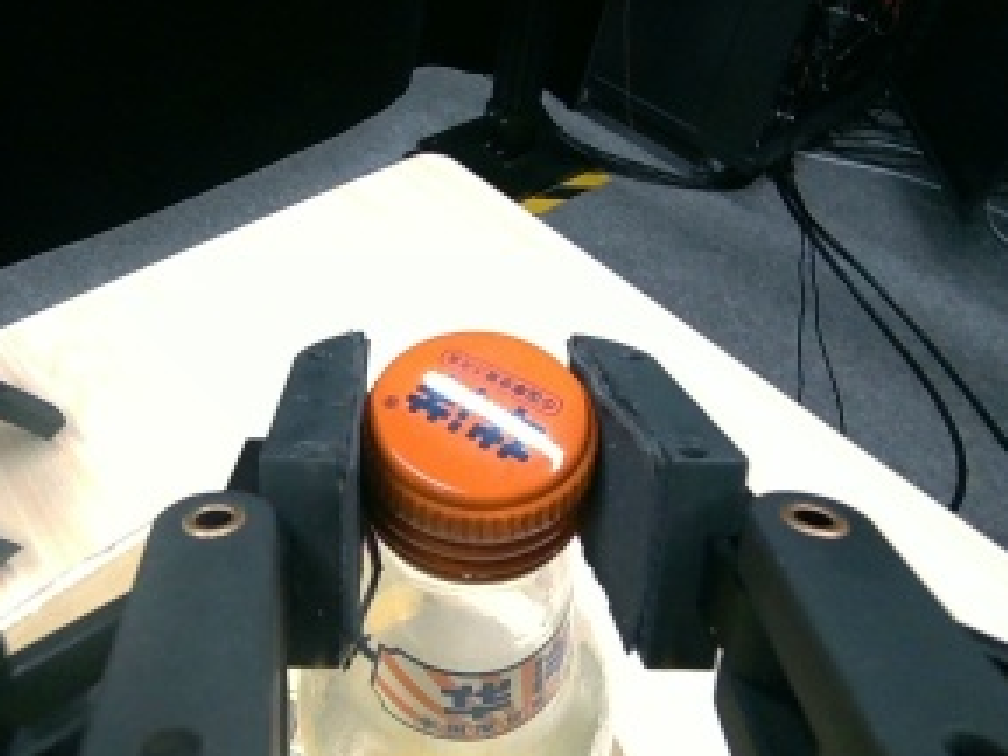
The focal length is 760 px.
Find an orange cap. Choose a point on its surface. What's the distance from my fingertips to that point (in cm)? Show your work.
Where the fingertips would meet: pixel (461, 390), depth: about 11.2 cm
Orange cap: pixel (481, 425), depth: about 8.7 cm
Ahead = object depth - fingertip depth = 8.7 - 11.2 = -2.5 cm
Right of the fingertips: about 0.0 cm
Down from the fingertips: about 0.3 cm
Total distance = sqrt(ahead^2 + right^2 + down^2) = sqrt((-2.5)^2 + 0.0^2 + 0.3^2) = 2.5 cm
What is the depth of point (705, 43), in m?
1.58
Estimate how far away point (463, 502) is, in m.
0.08
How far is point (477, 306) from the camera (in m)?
0.53
